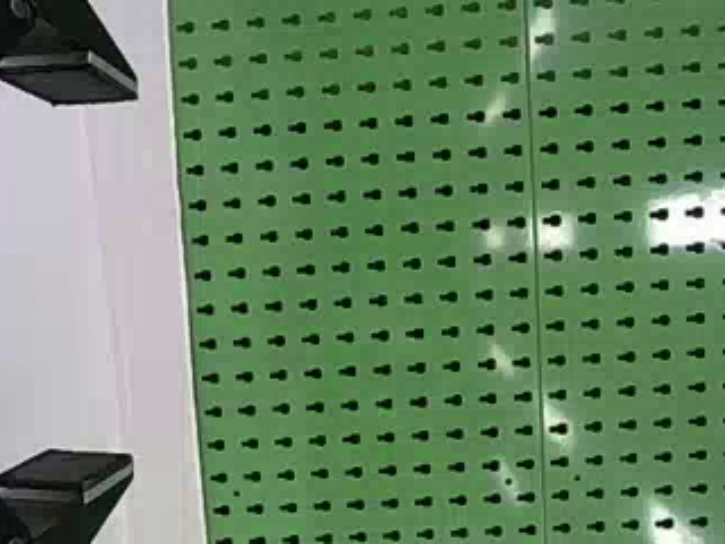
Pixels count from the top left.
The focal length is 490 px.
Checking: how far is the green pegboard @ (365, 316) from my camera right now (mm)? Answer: 700
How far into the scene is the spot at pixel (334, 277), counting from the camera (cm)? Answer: 70
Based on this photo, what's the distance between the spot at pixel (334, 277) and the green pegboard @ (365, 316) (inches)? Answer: 3
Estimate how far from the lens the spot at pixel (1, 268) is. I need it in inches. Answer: 21
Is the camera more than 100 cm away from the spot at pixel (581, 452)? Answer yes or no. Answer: No
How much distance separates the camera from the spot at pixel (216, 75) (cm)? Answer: 70
